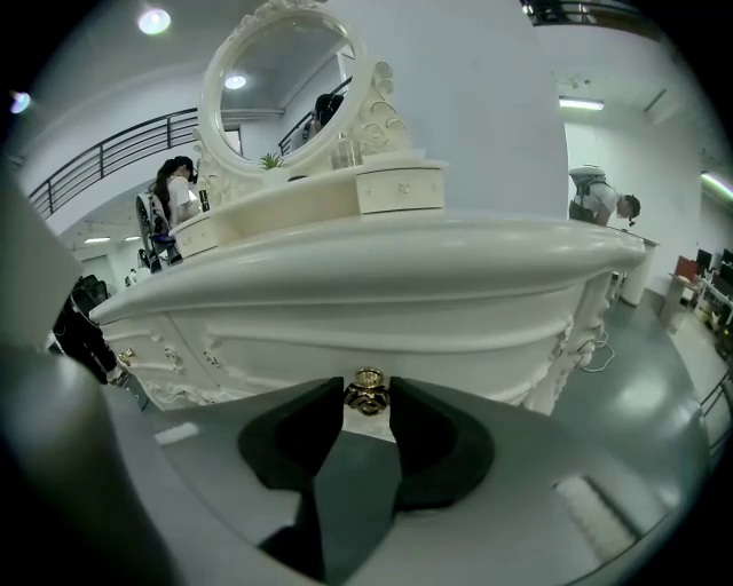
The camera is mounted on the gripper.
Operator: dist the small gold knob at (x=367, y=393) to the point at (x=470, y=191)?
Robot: 54.5 centimetres
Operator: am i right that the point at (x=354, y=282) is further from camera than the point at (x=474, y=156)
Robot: no
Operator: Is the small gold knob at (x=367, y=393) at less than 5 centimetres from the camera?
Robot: no
